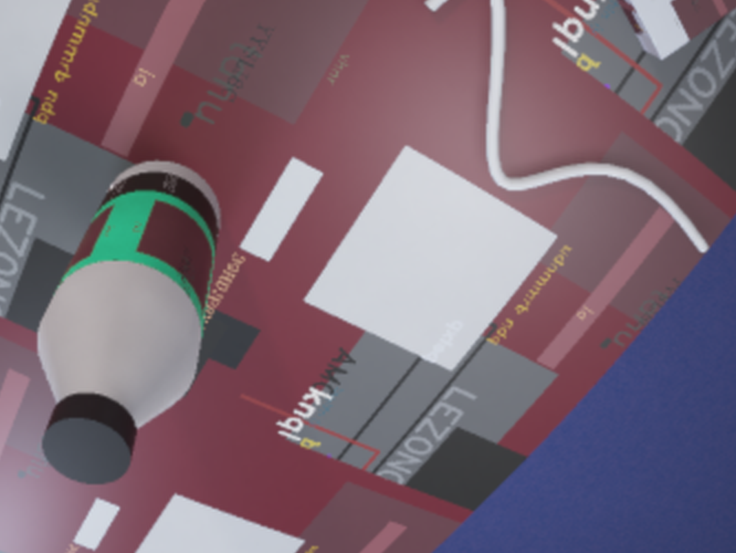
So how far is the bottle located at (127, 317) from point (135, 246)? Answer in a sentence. The segment joining the bottle located at (127, 317) and point (135, 246) has a length of 0.042 m.
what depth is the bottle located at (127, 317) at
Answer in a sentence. The estimated depth of the bottle located at (127, 317) from the camera is 0.244 m.
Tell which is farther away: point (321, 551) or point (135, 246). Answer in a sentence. Of point (321, 551) and point (135, 246), the more distant from the viewpoint is point (321, 551).
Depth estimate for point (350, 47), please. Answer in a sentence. The range from the camera to point (350, 47) is 0.340 m.
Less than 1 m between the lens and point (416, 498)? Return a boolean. True
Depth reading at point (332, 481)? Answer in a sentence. The distance between the lens and point (332, 481) is 0.480 m.
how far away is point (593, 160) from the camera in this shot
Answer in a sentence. The range from the camera to point (593, 160) is 0.382 m.
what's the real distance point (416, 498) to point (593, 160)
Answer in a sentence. The vector from point (416, 498) to point (593, 160) has a length of 0.262 m.
